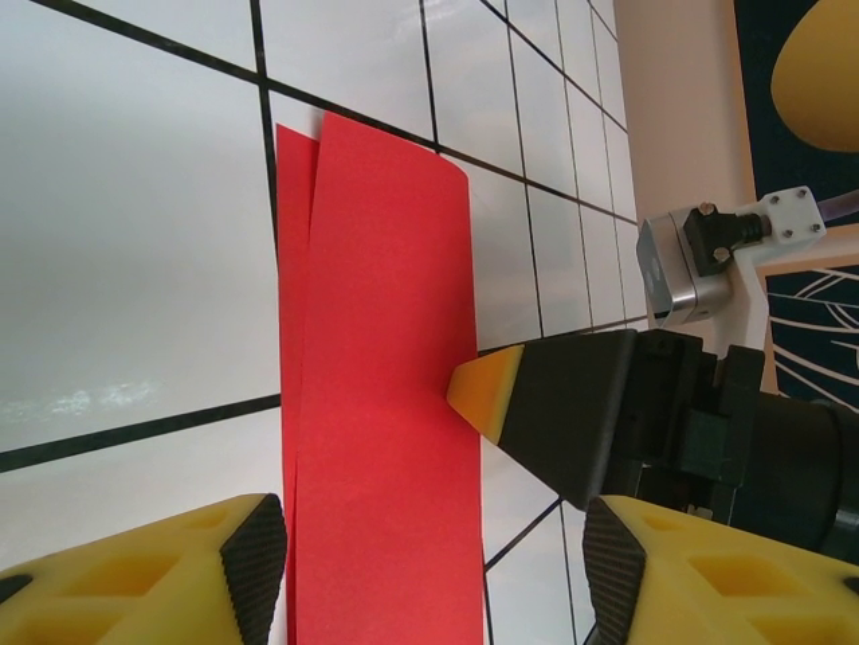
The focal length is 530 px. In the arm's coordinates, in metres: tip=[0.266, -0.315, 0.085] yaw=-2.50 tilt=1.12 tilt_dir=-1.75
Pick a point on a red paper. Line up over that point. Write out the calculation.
Red paper: pixel (389, 571)
Going straight down, the gripper lands at: (187, 491)
Offset right in the picture ≈ 0.084 m
Offset up in the picture ≈ -0.036 m
Picture right, in the arm's axes = (cos(yaw), sin(yaw)) = (cos(-2.50), sin(-2.50)) = (-0.801, -0.598)
Picture up, in the arm's axes = (-sin(yaw), cos(yaw)) = (0.598, -0.801)
Move = offset right * picture right + offset up * picture up = 0.084 * (-0.801, -0.598) + (-0.036) * (0.598, -0.801) = (-0.089, -0.021) m
Target = tip + move = (0.266, -0.315) + (-0.089, -0.021) = (0.177, -0.336) m
Distance to move = sqrt((-0.089)^2 + (-0.021)^2) = 0.091 m
Lined up before moving (within 0.02 m)? 0.091 >= 0.02, so no
